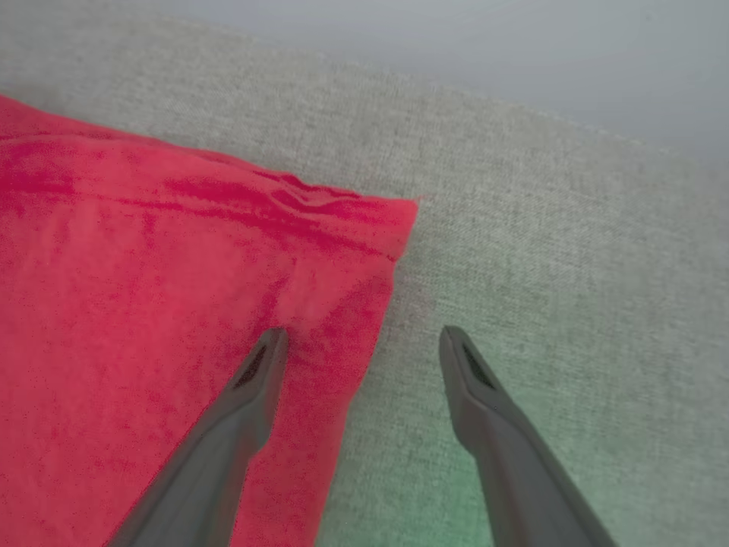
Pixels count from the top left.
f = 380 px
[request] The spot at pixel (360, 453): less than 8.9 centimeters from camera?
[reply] no
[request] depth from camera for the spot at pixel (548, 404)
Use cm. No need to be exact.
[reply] approximately 14 centimeters
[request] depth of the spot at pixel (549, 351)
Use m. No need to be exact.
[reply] approximately 0.15 meters
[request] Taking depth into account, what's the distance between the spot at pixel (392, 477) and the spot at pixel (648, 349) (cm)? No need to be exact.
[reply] approximately 11 centimeters
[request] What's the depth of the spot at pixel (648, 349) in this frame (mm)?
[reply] approximately 152 millimeters
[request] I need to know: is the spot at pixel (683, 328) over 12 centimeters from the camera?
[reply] yes
